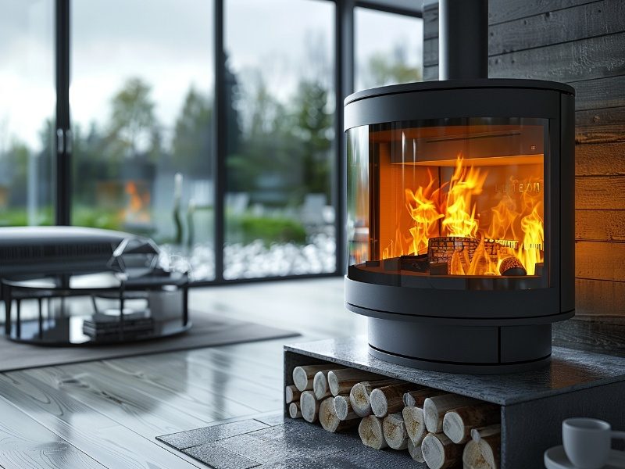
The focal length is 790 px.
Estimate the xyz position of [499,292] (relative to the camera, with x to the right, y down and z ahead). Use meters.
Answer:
(0.49, 0.15, 2.10)

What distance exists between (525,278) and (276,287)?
13.2 ft

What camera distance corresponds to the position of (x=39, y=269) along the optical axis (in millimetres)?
4340

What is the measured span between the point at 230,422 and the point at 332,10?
15.8 feet

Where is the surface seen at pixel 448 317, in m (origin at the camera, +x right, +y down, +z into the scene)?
(0.36, 0.22, 2.12)

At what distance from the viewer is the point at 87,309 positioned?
4.72m

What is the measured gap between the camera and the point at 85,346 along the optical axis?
3.62 m

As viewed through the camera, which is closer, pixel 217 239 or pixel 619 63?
pixel 619 63

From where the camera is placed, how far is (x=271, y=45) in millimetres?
6211

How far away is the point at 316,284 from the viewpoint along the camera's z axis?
6246mm

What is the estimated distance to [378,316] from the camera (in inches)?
89.1

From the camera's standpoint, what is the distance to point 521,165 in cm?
216

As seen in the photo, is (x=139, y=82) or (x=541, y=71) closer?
(x=541, y=71)

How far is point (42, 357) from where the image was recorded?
133 inches

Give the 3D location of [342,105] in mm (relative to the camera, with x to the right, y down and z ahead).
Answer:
(252, -1077, 6652)

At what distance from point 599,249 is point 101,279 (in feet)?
8.00

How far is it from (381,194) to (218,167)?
380 cm

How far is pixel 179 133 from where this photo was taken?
579cm

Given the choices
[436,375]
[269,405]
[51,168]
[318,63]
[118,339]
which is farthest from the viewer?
[318,63]

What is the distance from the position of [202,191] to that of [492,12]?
347 centimetres

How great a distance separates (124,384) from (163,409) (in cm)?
41

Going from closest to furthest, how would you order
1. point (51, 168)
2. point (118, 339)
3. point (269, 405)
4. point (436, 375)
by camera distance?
point (436, 375) → point (269, 405) → point (118, 339) → point (51, 168)

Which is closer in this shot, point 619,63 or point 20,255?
point 619,63
